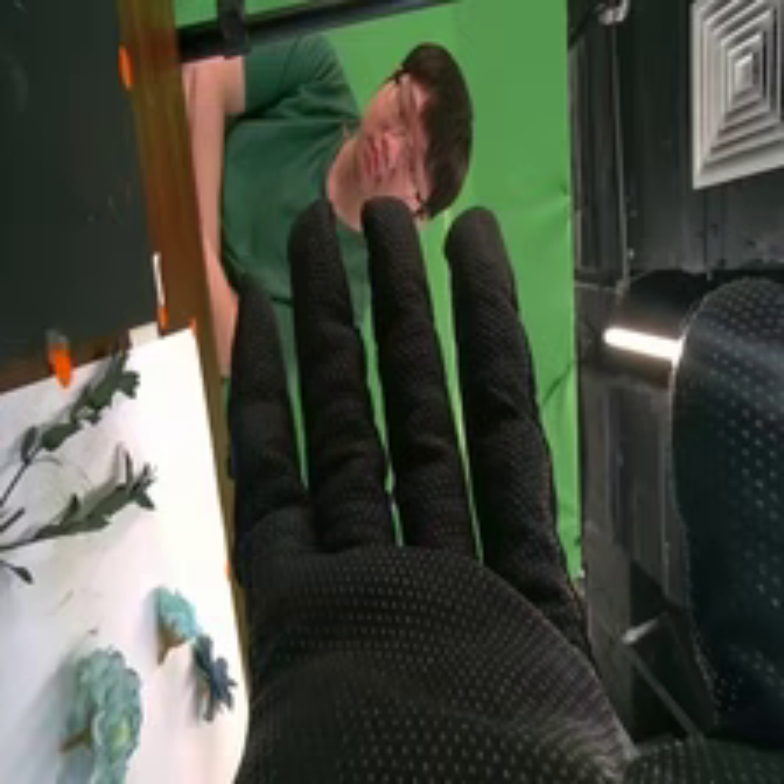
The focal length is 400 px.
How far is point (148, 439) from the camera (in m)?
0.305
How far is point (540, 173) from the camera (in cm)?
151.5
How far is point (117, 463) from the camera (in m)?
0.262
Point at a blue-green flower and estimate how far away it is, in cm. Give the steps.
Position in the image: (103, 715)
Endpoints: (73, 711), (138, 721)
Apparent span = √((138 − 73)² + (721 − 711)²) = 66 px
Real span ≈ 3.4 cm
Depth = focal length × real span / apparent span = 400 × 3.4 / 66 = 20.6 cm
